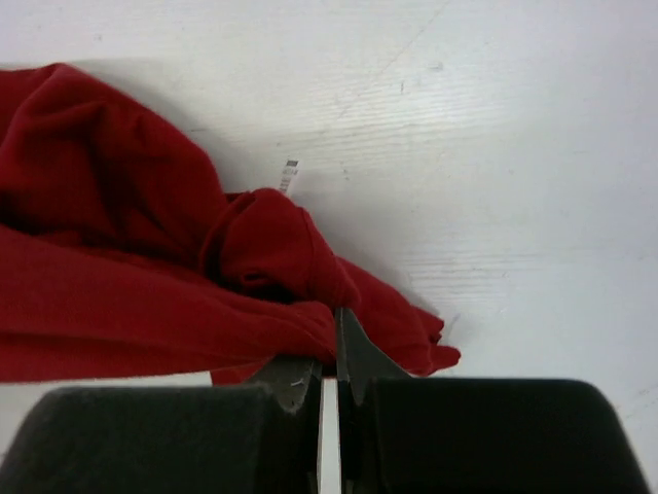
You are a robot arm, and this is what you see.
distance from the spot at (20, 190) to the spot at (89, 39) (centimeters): 11
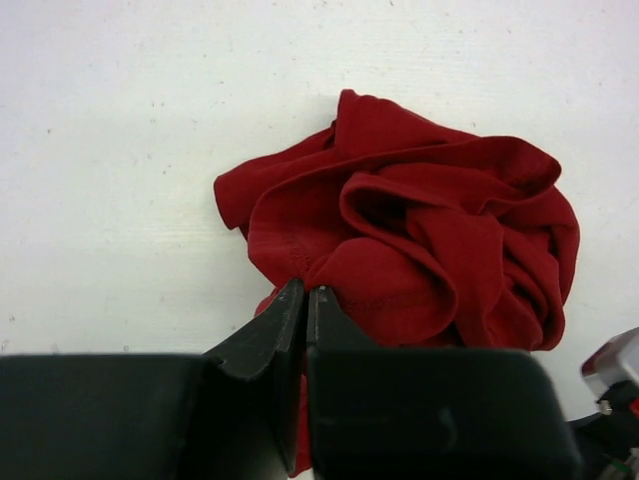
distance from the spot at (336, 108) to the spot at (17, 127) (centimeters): 26
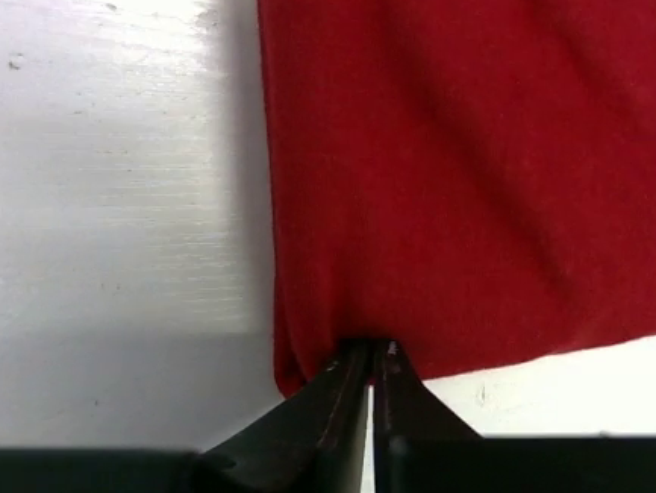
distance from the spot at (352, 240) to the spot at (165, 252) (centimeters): 4
